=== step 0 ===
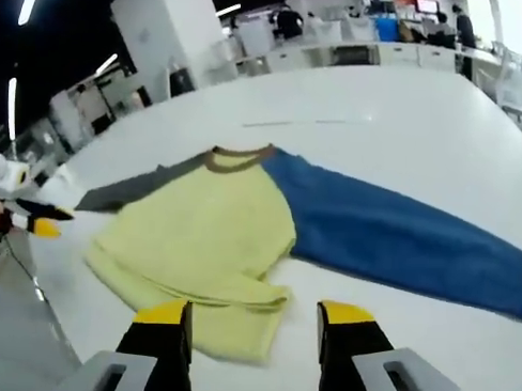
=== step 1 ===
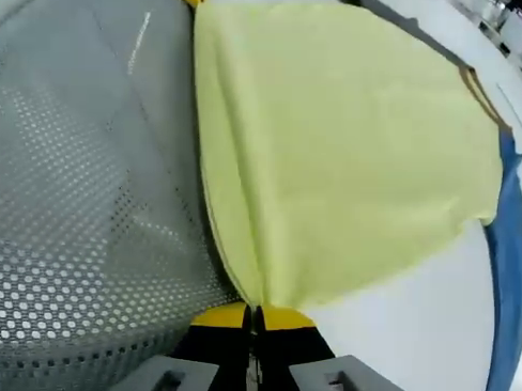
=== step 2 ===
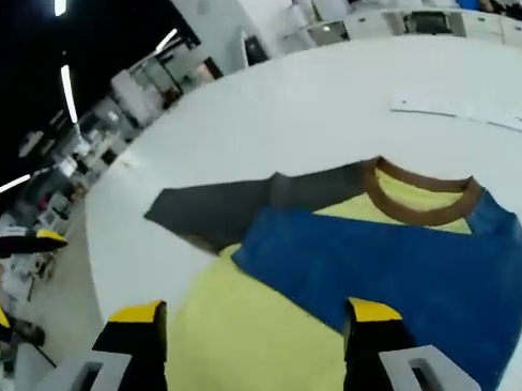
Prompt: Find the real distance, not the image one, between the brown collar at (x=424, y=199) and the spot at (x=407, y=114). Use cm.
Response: Around 18.0cm.

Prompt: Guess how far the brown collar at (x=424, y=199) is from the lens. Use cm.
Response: Around 19.1cm.

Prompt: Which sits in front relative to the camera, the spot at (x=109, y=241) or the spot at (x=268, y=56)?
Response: The spot at (x=109, y=241).

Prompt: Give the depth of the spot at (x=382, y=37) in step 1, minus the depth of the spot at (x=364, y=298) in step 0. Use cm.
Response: 4.3cm.

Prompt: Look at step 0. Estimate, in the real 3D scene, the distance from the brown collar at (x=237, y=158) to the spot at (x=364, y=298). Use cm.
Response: Around 31.5cm.

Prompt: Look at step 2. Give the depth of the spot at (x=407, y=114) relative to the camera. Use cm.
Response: Around 29.3cm.

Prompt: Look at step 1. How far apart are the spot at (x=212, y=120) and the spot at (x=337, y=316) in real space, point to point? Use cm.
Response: Around 15.4cm.

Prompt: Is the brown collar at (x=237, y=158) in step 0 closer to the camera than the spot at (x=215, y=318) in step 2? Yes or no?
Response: No.

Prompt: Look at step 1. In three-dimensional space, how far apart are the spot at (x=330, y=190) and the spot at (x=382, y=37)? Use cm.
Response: Around 25.2cm.

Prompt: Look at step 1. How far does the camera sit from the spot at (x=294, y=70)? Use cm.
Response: Around 18.0cm.

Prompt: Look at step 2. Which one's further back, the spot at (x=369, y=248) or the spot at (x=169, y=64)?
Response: The spot at (x=169, y=64).

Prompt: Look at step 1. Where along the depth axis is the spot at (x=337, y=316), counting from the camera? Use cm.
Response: Around 11.3cm.

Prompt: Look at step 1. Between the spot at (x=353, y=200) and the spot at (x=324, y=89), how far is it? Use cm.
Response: Around 9.7cm.

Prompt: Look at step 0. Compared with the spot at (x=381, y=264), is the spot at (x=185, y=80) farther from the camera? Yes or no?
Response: Yes.

